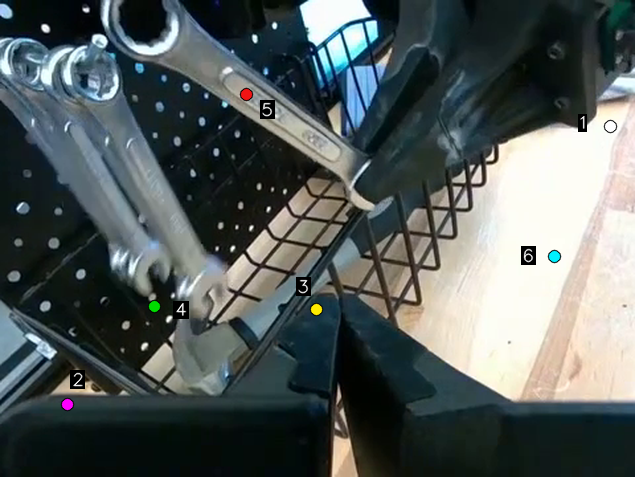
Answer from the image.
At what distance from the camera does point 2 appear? 3.4 cm.
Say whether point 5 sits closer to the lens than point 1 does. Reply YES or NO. YES.
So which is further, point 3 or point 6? Point 6.
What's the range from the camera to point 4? 29.1 cm.
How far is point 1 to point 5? 40.6 cm.
